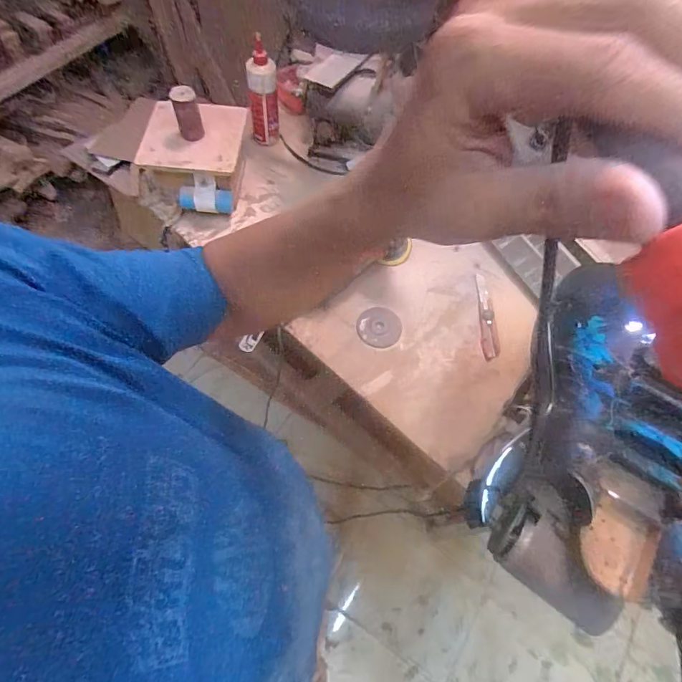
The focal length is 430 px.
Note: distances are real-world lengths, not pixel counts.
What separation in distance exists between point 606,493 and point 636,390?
12.7cm

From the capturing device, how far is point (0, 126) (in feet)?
5.004

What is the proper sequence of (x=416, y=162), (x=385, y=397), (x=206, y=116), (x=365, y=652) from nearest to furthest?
(x=416, y=162)
(x=385, y=397)
(x=206, y=116)
(x=365, y=652)

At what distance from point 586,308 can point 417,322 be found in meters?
0.378

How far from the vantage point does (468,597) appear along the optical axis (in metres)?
1.266

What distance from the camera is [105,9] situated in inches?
60.01

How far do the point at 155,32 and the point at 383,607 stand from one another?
2.115 metres

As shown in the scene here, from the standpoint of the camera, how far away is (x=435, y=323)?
0.863 meters

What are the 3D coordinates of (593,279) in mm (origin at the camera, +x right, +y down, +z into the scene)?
(305, -75, 519)

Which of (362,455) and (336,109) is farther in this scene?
(362,455)

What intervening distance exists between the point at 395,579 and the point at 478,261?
1.010 metres

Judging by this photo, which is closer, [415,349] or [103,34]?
[415,349]

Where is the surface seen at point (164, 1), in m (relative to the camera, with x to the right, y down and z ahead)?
(-0.612, -1.179, 1.491)

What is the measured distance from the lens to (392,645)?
1.201 meters

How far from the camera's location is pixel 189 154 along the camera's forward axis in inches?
34.31

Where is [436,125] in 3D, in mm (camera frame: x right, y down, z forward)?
(33, -75, 150)

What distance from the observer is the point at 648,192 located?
11.1cm

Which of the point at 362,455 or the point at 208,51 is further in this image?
the point at 208,51

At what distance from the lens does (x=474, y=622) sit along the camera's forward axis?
123.2 cm

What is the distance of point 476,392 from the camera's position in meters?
0.794

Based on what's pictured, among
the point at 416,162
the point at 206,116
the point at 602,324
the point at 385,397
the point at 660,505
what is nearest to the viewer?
the point at 416,162

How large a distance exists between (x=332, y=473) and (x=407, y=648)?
51.9cm

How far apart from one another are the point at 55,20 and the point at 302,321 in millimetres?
1506
